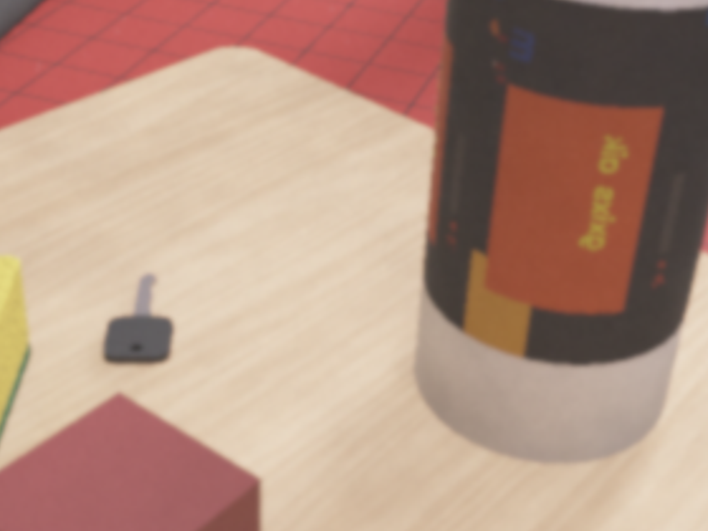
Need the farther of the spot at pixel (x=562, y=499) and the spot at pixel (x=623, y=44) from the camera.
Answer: The spot at pixel (x=562, y=499)
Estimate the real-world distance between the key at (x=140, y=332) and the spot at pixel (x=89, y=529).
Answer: About 141mm
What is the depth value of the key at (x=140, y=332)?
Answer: About 426mm
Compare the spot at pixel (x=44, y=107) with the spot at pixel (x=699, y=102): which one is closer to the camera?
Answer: The spot at pixel (x=699, y=102)
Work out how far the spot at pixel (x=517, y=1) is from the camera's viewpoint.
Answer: About 307mm
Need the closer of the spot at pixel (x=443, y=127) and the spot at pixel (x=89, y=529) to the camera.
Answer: The spot at pixel (x=89, y=529)
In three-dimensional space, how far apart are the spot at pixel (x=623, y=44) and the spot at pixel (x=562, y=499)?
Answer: About 146mm
